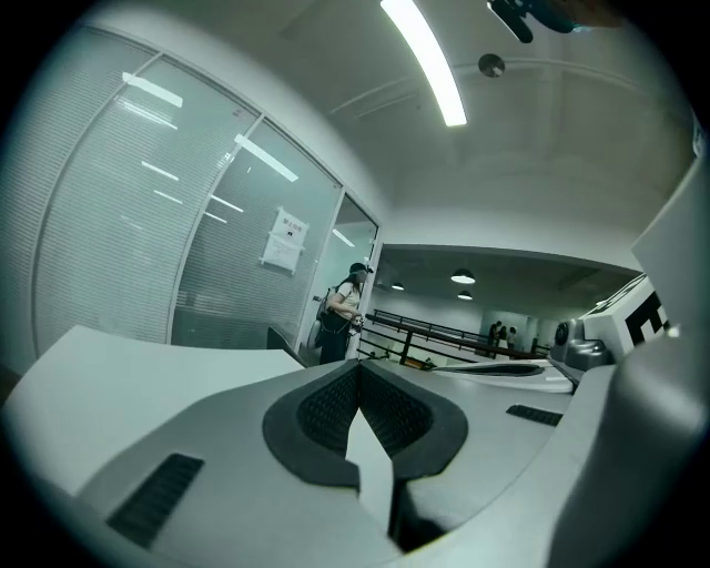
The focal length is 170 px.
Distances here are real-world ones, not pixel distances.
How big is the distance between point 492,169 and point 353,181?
231.7 centimetres

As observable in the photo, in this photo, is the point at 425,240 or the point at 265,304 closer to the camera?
the point at 265,304

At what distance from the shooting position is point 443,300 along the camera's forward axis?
7.098 metres

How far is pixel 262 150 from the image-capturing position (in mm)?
1118

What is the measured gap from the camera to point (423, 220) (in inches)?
102.24

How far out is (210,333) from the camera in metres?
1.017

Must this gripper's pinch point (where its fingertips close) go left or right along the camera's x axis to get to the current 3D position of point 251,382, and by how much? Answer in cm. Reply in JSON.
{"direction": "left", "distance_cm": 40.7}

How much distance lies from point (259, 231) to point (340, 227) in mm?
1102

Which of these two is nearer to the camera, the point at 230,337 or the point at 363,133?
the point at 230,337

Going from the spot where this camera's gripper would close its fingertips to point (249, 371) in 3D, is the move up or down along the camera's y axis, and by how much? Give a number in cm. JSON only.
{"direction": "down", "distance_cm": 32.8}

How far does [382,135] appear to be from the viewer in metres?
2.351

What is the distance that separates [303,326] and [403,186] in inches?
121.43

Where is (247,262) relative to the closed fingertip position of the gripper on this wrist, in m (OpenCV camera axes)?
(-0.891, -0.195, 1.114)

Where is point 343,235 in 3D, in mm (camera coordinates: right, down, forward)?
(-180, -595, 2216)

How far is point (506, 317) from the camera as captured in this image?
564.9 cm

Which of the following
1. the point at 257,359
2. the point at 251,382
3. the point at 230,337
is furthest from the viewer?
the point at 230,337

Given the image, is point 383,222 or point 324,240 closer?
point 324,240

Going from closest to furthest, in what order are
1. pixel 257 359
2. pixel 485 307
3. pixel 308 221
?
pixel 257 359, pixel 308 221, pixel 485 307

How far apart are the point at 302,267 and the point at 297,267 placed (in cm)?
5.5

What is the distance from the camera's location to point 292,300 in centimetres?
162.2

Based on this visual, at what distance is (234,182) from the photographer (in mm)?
1020

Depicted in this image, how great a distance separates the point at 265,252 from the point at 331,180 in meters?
1.144

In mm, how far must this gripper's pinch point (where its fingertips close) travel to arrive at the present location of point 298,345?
1883

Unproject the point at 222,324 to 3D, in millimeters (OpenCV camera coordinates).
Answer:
(-1058, 354, 1095)

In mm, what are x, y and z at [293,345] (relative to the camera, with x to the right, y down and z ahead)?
(-683, 713, 1684)

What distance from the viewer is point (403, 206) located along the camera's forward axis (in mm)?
2913

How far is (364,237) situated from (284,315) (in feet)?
5.500
